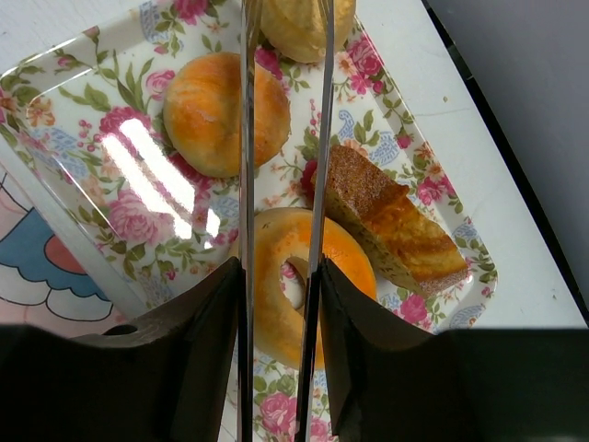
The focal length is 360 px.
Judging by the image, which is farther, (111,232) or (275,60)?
(275,60)

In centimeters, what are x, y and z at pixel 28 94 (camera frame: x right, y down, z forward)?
(-13.1, -6.5, 17.6)

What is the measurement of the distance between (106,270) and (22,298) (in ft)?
0.13

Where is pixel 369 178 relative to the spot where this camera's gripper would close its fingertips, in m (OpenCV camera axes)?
(0.045, -0.041, 0.035)

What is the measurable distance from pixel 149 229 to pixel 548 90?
1.050 ft

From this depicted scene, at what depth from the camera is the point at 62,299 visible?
0.603 ft

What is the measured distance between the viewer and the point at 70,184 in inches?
7.19

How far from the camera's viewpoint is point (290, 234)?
0.19m

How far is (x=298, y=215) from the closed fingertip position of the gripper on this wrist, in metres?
0.05

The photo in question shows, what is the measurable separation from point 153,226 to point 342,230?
106 millimetres

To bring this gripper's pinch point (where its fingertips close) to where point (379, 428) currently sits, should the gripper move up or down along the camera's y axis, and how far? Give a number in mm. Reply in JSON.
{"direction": "down", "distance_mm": 16}

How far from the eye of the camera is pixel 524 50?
0.28m

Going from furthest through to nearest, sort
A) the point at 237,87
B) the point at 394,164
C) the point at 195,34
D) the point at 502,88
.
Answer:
the point at 502,88
the point at 394,164
the point at 195,34
the point at 237,87

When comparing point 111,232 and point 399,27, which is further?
point 399,27

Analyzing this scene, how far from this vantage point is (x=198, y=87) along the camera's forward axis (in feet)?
0.58

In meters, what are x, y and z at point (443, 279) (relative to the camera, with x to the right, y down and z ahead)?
(0.080, 0.028, 0.193)

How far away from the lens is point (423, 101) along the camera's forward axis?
0.28m

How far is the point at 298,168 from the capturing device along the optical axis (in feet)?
0.77

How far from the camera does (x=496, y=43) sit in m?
0.29

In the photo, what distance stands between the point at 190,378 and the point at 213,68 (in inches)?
6.12

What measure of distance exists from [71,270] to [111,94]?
0.315 ft

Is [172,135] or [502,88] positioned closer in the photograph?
[172,135]

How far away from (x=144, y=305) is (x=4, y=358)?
17.6 centimetres

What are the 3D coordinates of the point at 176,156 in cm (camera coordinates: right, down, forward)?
(-6.8, -4.0, 20.6)

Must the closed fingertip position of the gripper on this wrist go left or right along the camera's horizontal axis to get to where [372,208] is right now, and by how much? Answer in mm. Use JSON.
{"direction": "right", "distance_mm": 46}

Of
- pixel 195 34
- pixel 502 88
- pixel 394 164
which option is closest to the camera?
pixel 195 34

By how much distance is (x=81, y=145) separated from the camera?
0.19 m
